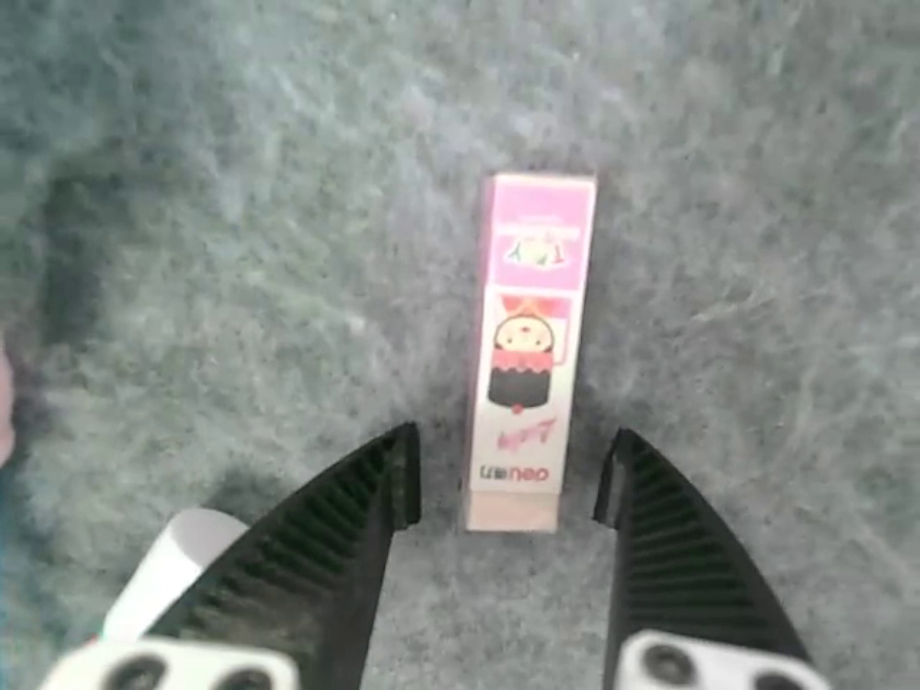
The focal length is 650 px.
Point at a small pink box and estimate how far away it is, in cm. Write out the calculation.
Location: (535, 250)
Endpoints: (508, 530), (542, 175)
Size in pixels = √((542 - 508)² + (530 - 175)²) = 357 px
Physical size ≈ 6.4 cm
Depth = focal length · physical size / size in pixels = 650 · 6.4 / 357 = 11.7 cm
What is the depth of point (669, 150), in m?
0.12
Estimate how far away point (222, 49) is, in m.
0.12
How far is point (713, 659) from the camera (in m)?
0.07
